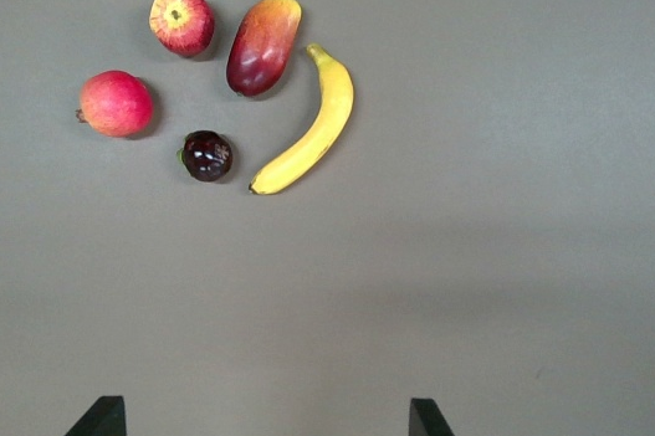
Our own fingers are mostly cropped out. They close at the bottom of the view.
For alignment with the small dark round fruit, the direction of travel is left.
Distance from the claw tips to the banana is estimated at 0.43 m.
For the arm to point straight at the small dark round fruit, its up/down shift in the gripper's own frame is 0.13 m up.
Along where the gripper points, the separation between its tips and the small dark round fruit is 0.41 m.
